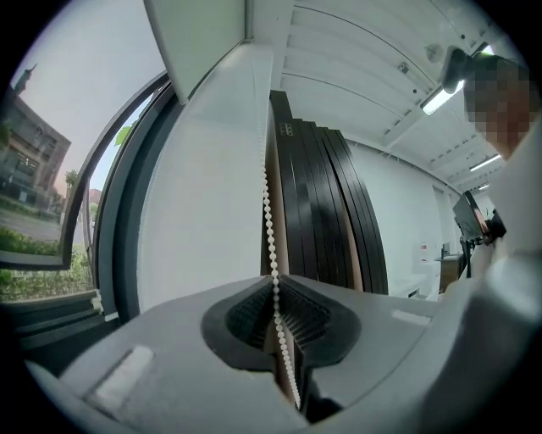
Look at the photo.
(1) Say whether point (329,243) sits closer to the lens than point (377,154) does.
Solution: yes
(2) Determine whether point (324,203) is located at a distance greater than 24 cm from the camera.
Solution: yes
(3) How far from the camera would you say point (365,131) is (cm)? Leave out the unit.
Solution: 151.0
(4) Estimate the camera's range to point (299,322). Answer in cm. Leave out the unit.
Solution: 7.8
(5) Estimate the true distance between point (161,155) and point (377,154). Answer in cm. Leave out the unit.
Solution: 267.3
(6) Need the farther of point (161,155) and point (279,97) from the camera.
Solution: point (279,97)
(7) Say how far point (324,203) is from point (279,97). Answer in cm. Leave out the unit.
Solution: 41.1
